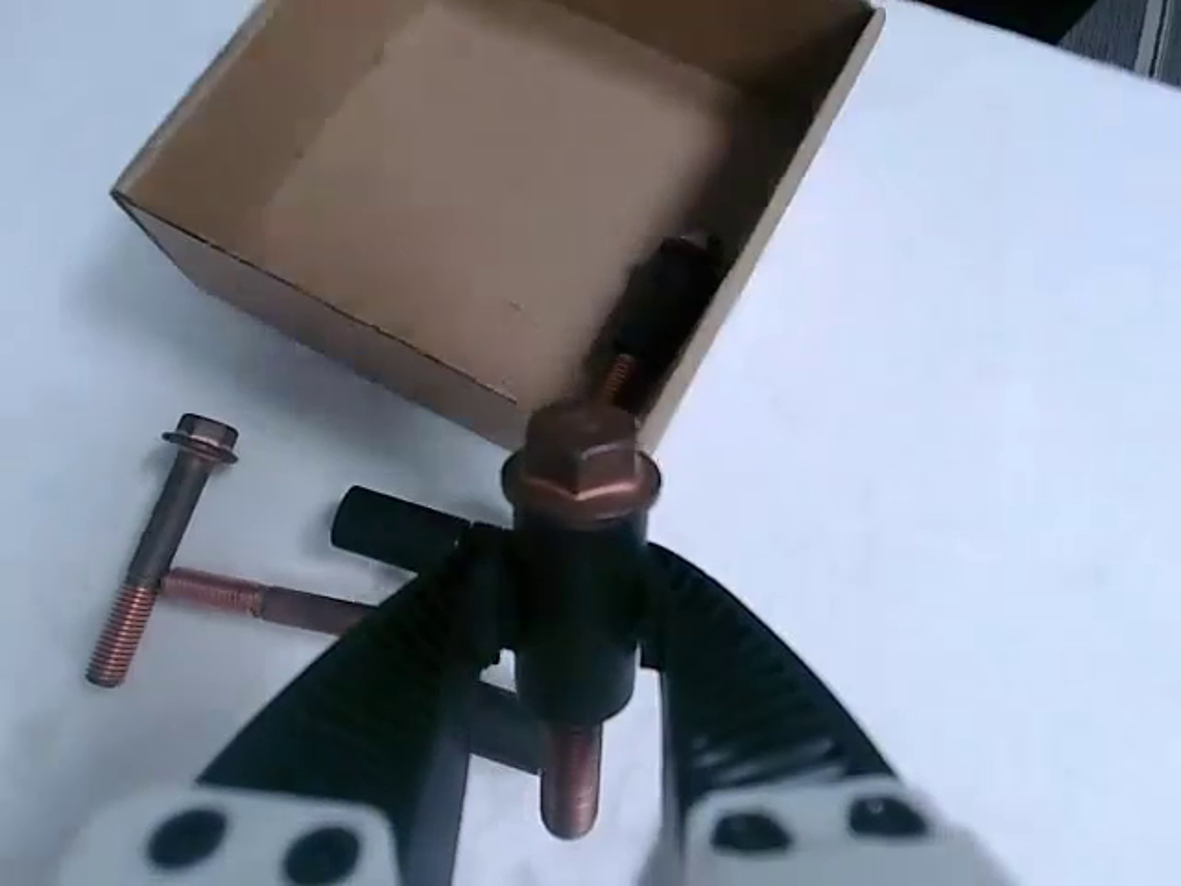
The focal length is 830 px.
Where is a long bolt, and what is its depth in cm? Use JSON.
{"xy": [207, 442], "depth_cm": 22.5}
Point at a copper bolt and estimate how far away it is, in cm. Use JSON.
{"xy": [572, 752], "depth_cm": 14.2}
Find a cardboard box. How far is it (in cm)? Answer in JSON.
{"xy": [429, 185], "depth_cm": 27.3}
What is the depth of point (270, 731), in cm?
8.9
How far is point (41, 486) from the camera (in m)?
0.236
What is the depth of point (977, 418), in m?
0.257
